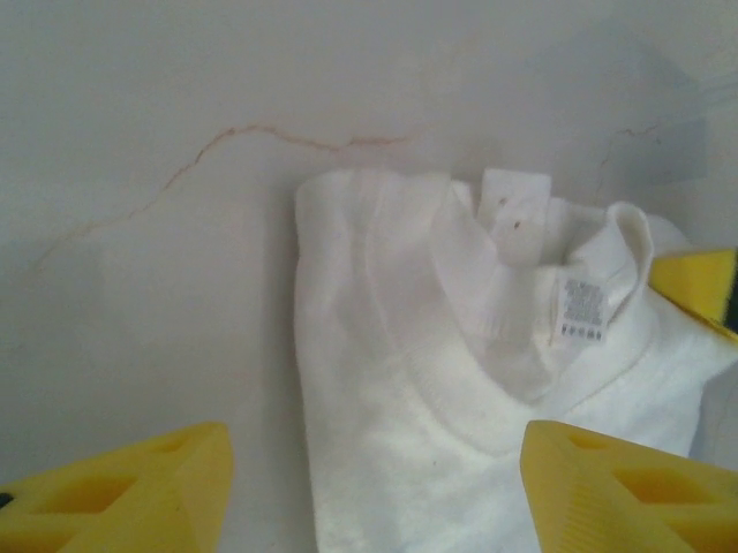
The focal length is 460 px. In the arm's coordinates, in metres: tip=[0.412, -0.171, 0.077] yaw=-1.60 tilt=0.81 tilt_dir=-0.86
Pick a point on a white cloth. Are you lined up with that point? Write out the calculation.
White cloth: at (431, 351)
Going straight down, the gripper lands at: (265, 400)
Gap right in the image ~ 0.044 m
Gap up in the image ~ 0.013 m
Image right, in the arm's axes = (cos(yaw), sin(yaw)) = (cos(-1.60), sin(-1.60)) = (-0.029, -1.000)
Image up, in the arm's axes = (-sin(yaw), cos(yaw)) = (1.000, -0.029)
Move = gap right * image right + gap up * image up = 0.044 * (-0.029, -1.000) + 0.013 * (1.000, -0.029) = (0.012, -0.044) m
Goal = tip + move = (0.412, -0.171) + (0.012, -0.044) = (0.424, -0.215) m
Length of the move = sqrt(0.012**2 + (-0.044)**2) = 0.046 m
Lined up (within 0.02 m)? 0.046 >= 0.02, so no
